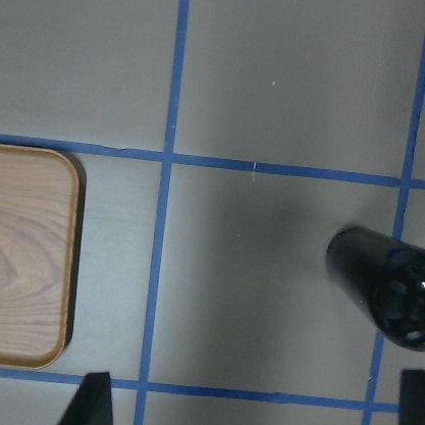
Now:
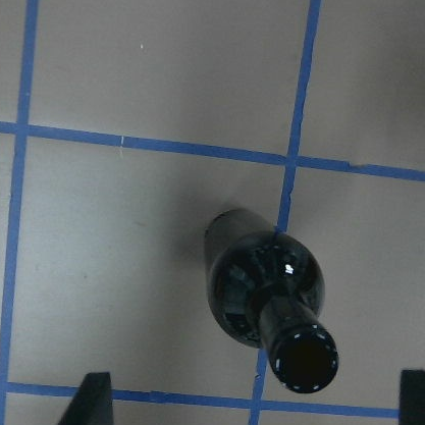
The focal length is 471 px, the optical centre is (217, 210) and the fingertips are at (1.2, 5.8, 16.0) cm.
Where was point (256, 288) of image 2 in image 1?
out of view
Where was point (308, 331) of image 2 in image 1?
out of view
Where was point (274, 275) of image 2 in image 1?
out of view
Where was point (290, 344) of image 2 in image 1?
out of view
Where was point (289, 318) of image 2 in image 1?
out of view
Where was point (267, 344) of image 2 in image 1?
out of view
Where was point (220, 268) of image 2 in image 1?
[382, 283]
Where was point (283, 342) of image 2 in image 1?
out of view
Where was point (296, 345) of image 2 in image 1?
out of view
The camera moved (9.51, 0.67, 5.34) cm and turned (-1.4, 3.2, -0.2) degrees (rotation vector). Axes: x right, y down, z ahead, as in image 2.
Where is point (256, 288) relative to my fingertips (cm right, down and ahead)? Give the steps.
In image 1: out of view, so can't triangulate
Depth ≈ 26.7 cm
Right of the camera = (x − centre x) × depth ÷ focal length = (256 − 217) × 26.7 ÷ 471 = 2.2 cm
Down from the camera = (y − centre y) × depth ÷ focal length = (288 − 210) × 26.7 ÷ 471 = 4.4 cm
Offset = (right, down, depth) − fingertips = (2.2, 4.4, 26.7) − (1.2, 5.8, 16.0) = (1.0, -1.4, 10.7) cm
Between the fingers? no
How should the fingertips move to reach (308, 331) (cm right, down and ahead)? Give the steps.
In image 1: out of view, so can't triangulate
Depth ≈ 19.7 cm
Right of the camera = (x − centre x) × depth ÷ focal length = (308 − 217) × 19.7 ÷ 471 = 3.8 cm
Down from the camera = (y − centre y) × depth ÷ focal length = (331 − 210) × 19.7 ÷ 471 = 5.1 cm
Offset = (right, down, depth) − fingertips = (3.8, 5.1, 19.7) − (1.2, 5.8, 16.0) = (2.6, -0.7, 3.7) cm
Between the fingers? no
